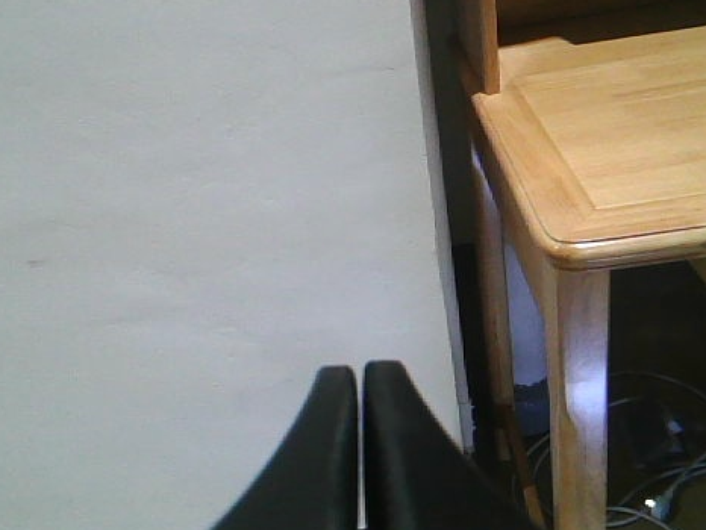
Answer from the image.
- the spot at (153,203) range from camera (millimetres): 807
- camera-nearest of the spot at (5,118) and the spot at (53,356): spot at (5,118)
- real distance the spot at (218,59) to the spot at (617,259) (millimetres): 427
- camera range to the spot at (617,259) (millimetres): 504
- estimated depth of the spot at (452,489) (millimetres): 82
